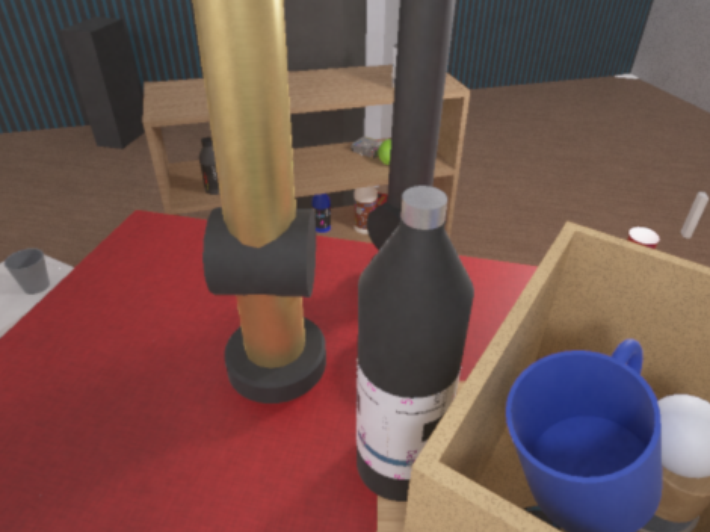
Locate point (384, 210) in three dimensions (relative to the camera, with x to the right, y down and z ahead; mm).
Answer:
(37, -69, 655)

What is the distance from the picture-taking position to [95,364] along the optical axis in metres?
0.647

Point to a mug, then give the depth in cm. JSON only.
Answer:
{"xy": [589, 439], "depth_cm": 37.9}

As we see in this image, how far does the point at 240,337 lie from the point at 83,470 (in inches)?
7.78

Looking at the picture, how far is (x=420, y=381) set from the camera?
1.322 feet

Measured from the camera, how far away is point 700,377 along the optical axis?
487mm

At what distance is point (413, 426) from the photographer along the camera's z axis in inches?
17.26

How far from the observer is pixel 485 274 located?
0.780 meters

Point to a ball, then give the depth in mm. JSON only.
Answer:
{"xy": [694, 437], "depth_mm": 340}

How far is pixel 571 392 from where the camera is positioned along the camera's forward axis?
1.225ft

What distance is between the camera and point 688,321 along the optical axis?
0.464 metres

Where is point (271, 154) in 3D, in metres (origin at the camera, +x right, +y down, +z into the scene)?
(-0.071, -0.094, 0.450)

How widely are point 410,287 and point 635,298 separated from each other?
0.833ft

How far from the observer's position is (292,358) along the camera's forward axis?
0.601 m

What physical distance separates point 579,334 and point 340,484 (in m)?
0.284

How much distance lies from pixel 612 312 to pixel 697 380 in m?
0.098

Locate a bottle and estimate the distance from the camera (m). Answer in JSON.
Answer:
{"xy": [408, 342], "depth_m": 0.377}
